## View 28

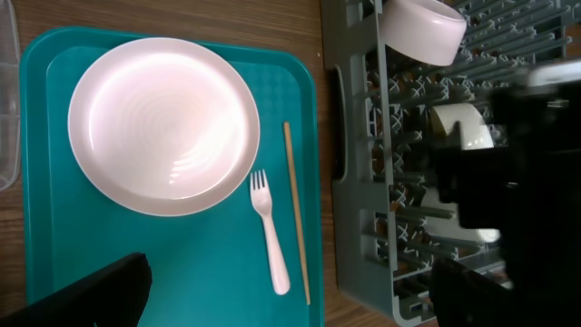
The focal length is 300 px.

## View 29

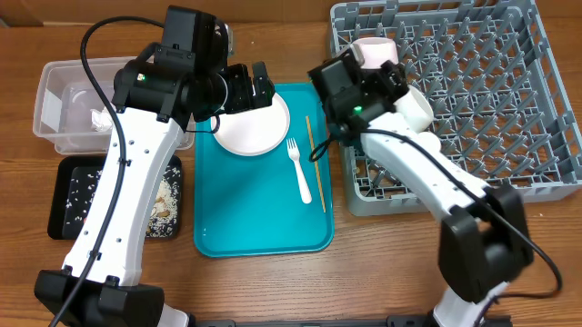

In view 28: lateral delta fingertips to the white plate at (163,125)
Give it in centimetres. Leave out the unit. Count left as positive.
+14
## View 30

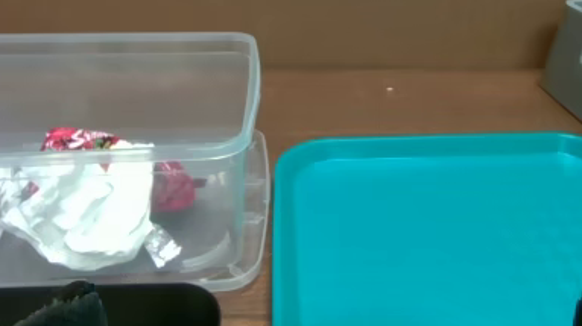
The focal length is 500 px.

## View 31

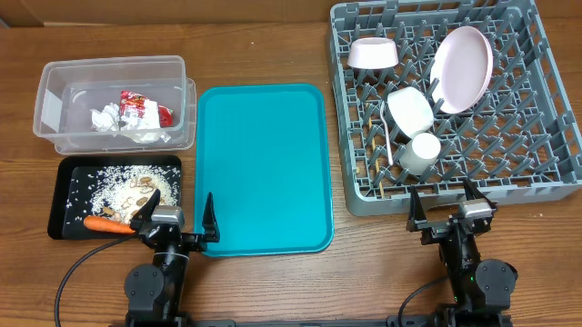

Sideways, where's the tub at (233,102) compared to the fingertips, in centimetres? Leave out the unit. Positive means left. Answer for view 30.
+10
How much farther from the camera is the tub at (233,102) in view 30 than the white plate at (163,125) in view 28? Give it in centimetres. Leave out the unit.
12
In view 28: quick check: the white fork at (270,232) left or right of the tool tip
left
